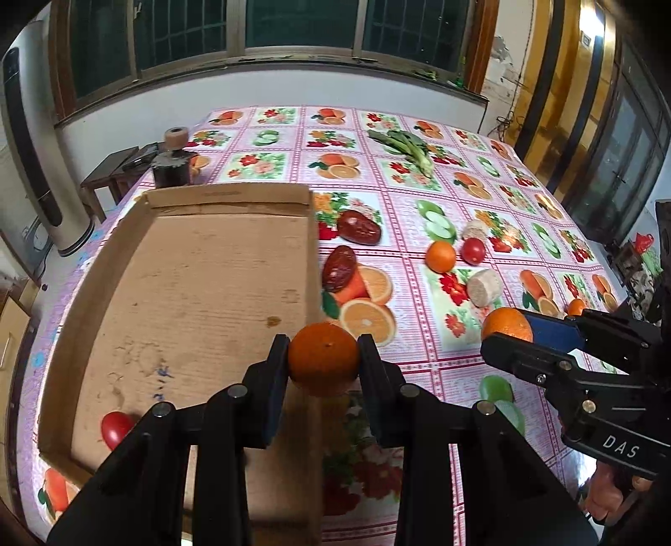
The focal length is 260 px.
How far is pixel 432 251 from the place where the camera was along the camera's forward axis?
23.9cm

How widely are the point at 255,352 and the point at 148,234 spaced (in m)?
0.197

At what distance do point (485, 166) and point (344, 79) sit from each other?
936 millimetres

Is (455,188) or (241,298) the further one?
(455,188)

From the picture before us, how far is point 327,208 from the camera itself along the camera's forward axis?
0.303 metres

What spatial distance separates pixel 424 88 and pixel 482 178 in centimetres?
101.0

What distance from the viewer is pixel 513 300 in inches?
9.24

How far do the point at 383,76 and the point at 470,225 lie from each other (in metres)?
1.185

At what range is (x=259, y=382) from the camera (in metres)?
0.085

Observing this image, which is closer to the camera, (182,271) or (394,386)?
(394,386)

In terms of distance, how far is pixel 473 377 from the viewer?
17.8cm

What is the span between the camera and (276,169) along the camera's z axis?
358mm

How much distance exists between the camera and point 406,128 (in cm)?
52.0

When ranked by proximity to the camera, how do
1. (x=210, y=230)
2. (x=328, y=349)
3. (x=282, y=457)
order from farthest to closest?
(x=210, y=230)
(x=282, y=457)
(x=328, y=349)

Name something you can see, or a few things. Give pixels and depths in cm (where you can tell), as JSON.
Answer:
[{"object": "red tomato", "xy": [115, 427]}, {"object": "dark orange", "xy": [324, 358], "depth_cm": 10.2}, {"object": "cardboard tray", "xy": [201, 273], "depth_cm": 22.0}]

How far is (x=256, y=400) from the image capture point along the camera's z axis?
0.076 metres

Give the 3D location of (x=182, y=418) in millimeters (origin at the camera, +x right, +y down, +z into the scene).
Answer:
(-47, 48, 67)

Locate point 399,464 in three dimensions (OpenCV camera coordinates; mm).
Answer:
(52, 128, 135)
